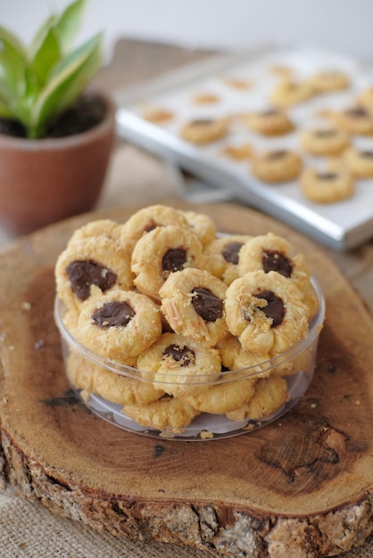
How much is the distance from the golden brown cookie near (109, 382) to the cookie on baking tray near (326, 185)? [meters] 0.287 meters
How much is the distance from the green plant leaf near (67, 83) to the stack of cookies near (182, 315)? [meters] 0.249 meters
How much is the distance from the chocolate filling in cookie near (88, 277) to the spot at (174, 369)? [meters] 0.074 meters
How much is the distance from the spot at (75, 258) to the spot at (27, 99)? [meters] 0.192 meters
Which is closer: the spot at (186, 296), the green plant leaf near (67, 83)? The spot at (186, 296)
